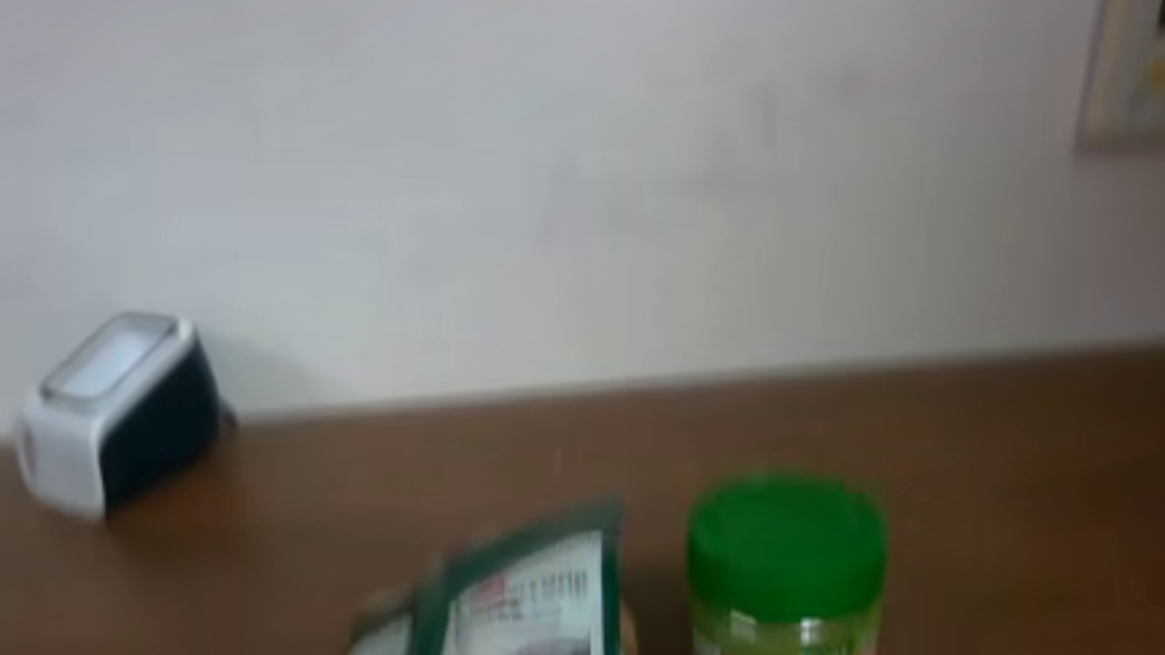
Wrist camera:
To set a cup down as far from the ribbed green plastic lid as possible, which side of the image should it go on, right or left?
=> Left.
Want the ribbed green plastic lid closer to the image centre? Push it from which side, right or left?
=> Right.
